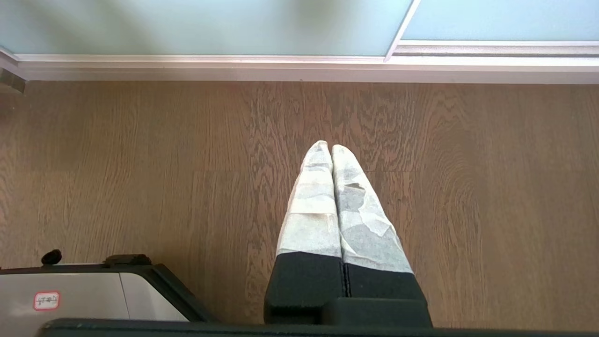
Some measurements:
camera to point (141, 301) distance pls Around 400 mm.
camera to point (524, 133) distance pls Around 723 mm.
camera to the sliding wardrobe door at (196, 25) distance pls Around 566 mm.
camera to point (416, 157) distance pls Around 708 mm.
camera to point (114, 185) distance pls Around 690 mm.
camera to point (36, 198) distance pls Around 681 mm.
